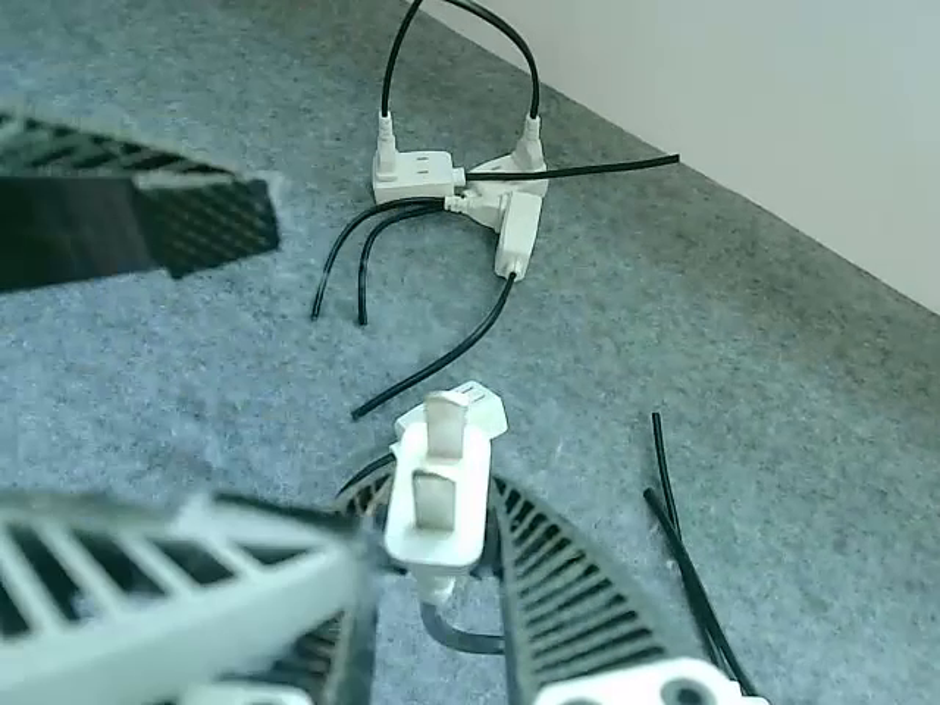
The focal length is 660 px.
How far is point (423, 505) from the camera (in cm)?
10.8
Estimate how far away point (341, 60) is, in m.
0.483
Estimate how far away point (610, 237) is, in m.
0.434
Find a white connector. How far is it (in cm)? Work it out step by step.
Location: (403, 175)
Endpoints: (373, 159), (446, 152)
Apparent span = sqrt((446 - 373)^2 + (159 - 152)^2) = 73 px
True span ≈ 4.7 cm
Depth = focal length * true span / apparent span = 660 * 4.7 / 73 = 42.5 cm
